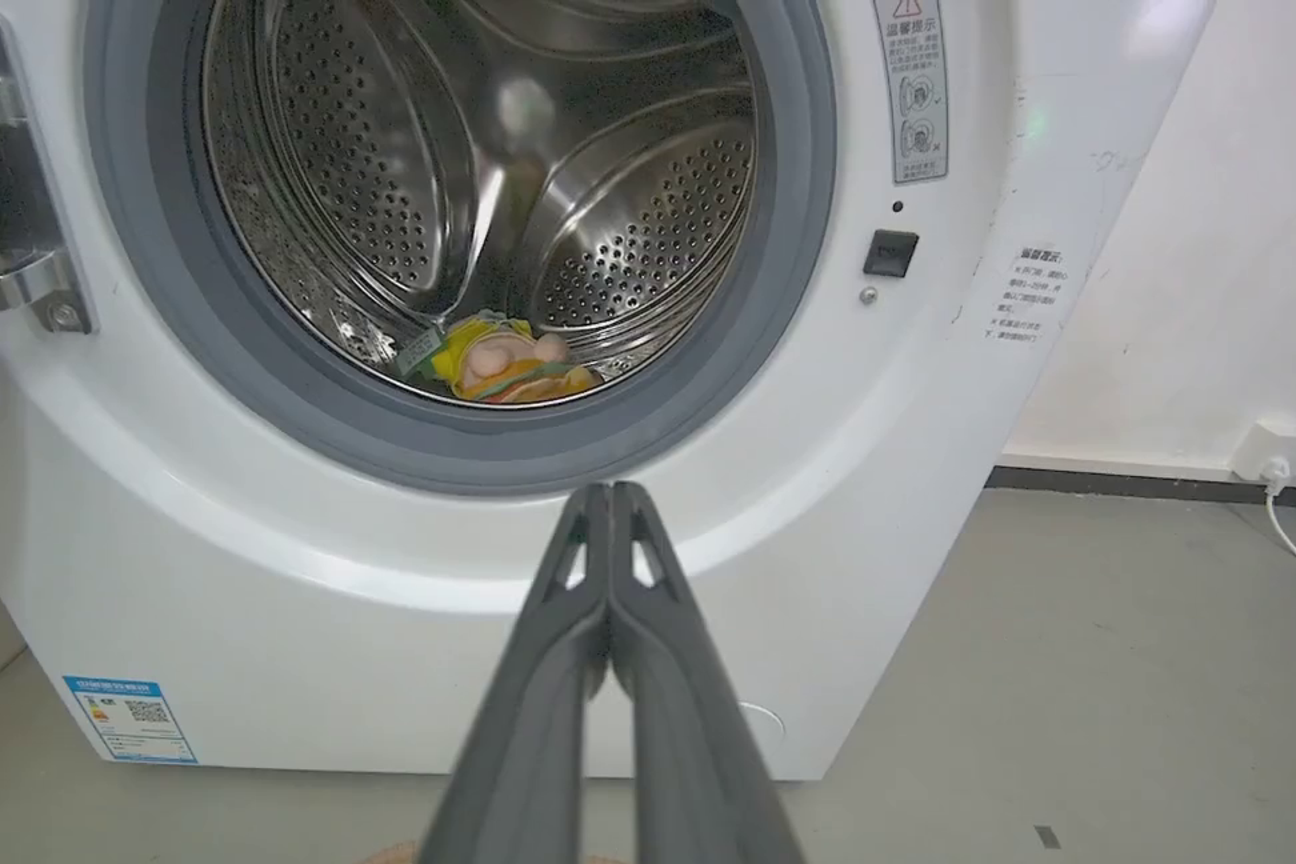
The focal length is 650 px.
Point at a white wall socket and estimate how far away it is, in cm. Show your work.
Position in the image: (1278, 438)
Endpoints: (1255, 481), (1290, 420)
Span in pixels = √((1290 − 1255)² + (481 − 420)²) = 70 px
Real span ≈ 11.0 cm
Depth = focal length × real span / span in pixels = 650 × 11.0 / 70 = 102.1 cm
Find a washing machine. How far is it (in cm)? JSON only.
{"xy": [164, 215], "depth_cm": 30.1}
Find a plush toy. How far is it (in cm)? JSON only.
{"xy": [490, 362], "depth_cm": 54.6}
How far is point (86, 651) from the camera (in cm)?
43.8
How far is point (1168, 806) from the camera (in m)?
0.617
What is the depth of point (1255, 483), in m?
1.047
